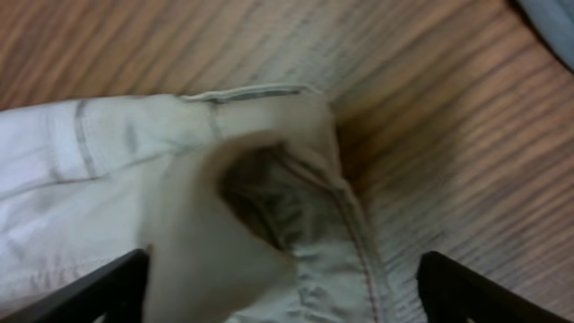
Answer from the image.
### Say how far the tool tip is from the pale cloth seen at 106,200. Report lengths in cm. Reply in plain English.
Straight-line range from the fingertips to the pale cloth seen at 106,200: 9.8 centimetres.

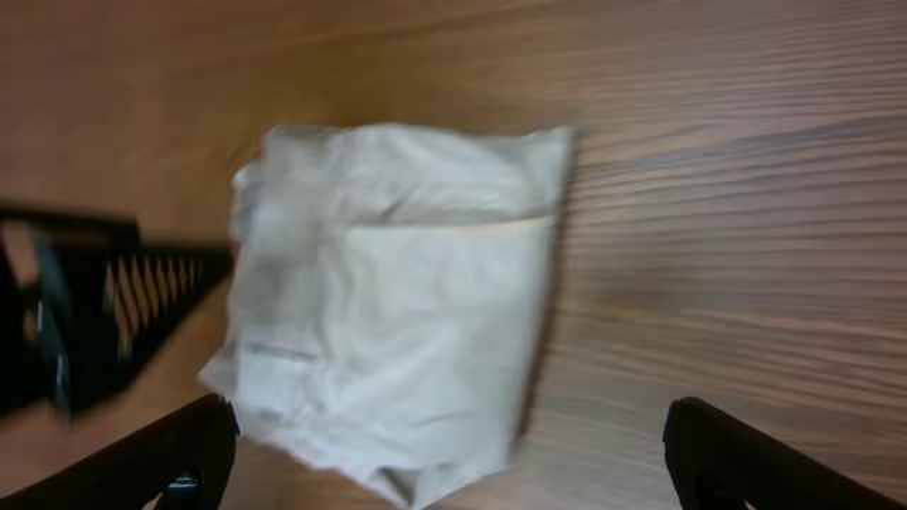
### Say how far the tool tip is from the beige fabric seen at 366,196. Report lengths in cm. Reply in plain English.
Straight-line range from the fingertips to the beige fabric seen at 366,196: 22.9 centimetres.

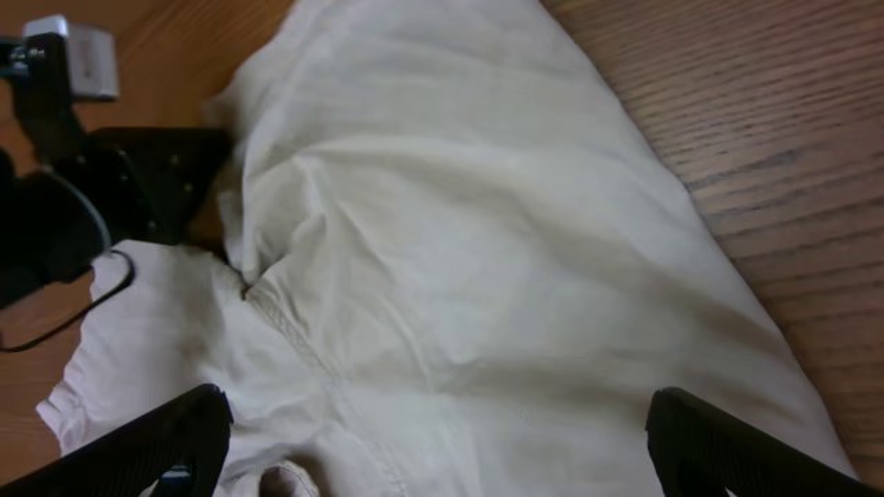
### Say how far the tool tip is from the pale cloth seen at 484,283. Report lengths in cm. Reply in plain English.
Straight-line range from the fingertips to the pale cloth seen at 484,283: 15.4 centimetres.

